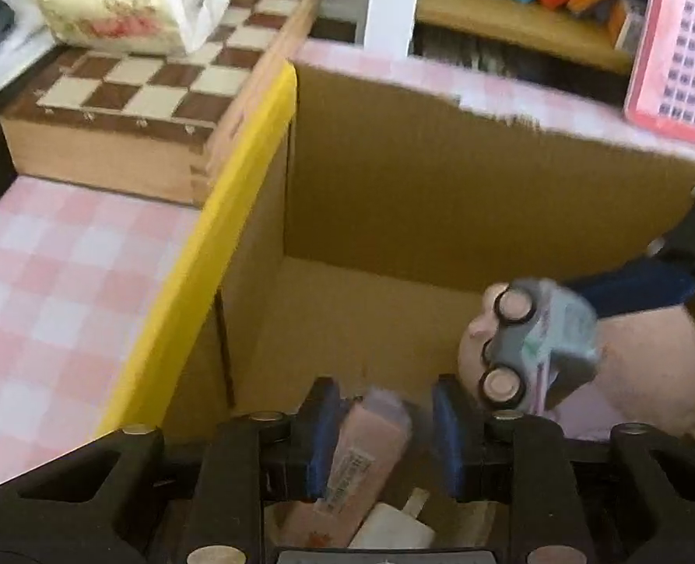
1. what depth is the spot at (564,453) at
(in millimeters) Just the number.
85
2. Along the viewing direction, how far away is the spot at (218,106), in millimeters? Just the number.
316
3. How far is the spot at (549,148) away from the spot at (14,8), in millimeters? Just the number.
389
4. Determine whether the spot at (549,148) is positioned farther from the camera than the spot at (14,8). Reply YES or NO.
NO
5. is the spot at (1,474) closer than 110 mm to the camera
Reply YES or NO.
NO
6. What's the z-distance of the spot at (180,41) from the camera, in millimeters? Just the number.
332
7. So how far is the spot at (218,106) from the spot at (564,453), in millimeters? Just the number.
284
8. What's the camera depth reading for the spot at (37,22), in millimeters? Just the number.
355
